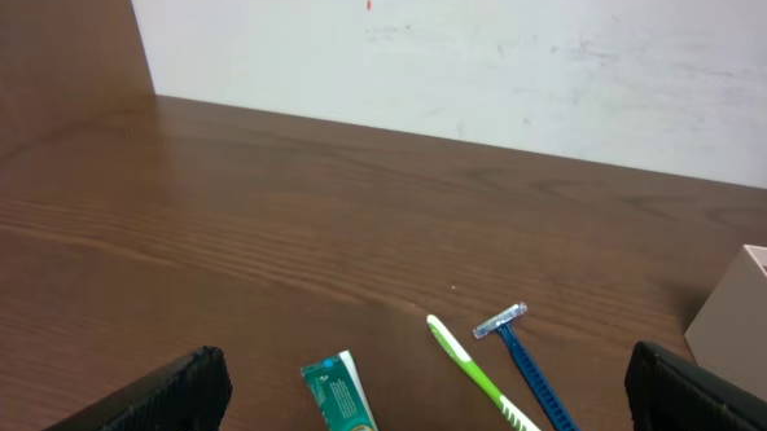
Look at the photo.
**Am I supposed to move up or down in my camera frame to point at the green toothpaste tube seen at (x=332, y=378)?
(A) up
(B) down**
B

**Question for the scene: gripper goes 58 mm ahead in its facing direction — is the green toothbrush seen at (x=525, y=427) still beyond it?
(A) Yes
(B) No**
A

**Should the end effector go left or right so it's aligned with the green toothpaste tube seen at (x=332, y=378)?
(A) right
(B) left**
B

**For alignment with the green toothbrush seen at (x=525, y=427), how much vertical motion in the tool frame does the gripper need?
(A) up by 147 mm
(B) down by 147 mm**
B

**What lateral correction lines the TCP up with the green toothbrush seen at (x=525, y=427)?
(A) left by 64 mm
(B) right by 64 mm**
B

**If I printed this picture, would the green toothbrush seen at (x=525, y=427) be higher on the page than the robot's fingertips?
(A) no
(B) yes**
A

